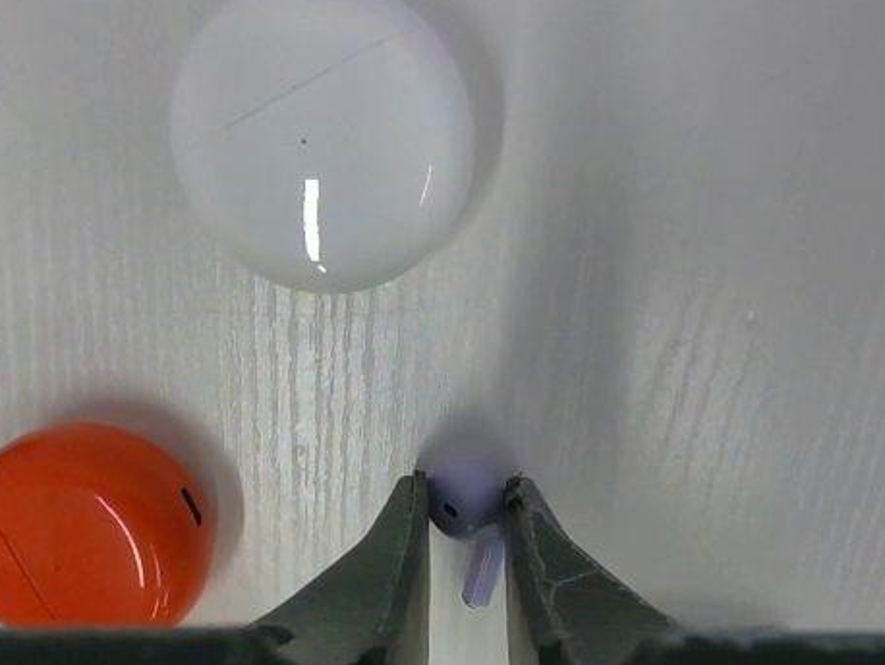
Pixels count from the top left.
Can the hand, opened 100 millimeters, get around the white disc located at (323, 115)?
yes
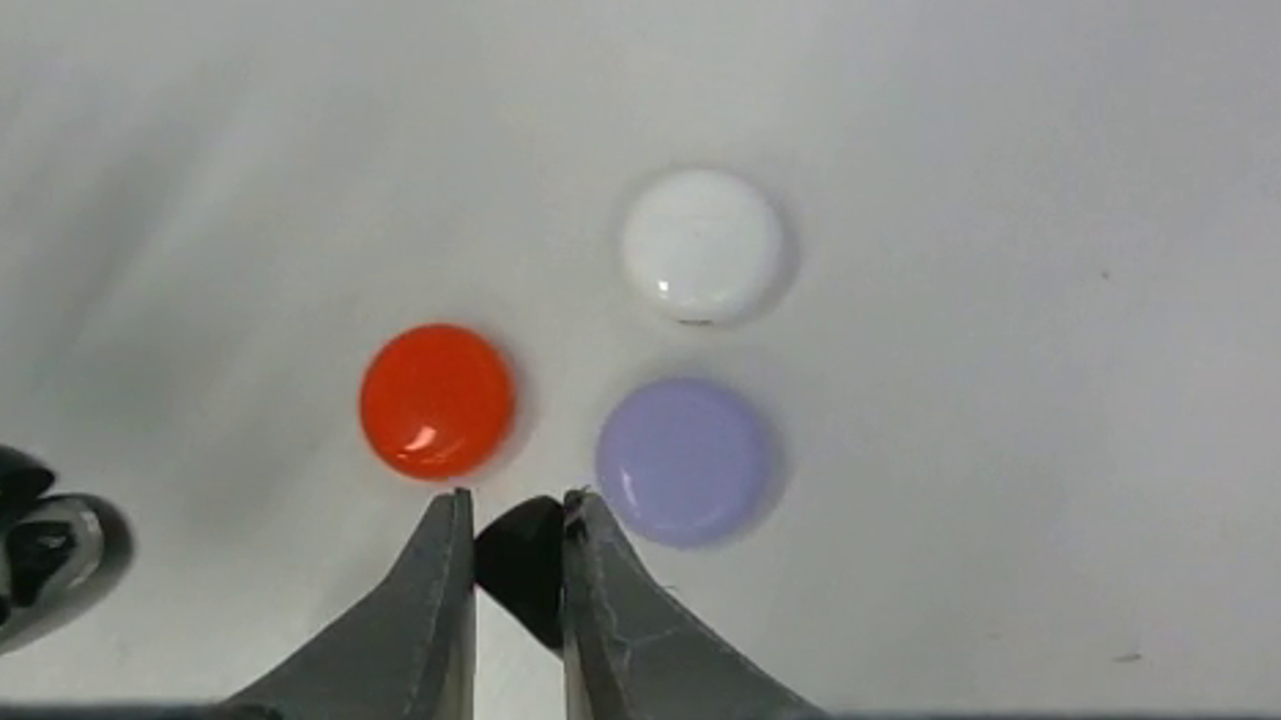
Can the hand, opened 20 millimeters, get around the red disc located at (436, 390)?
no
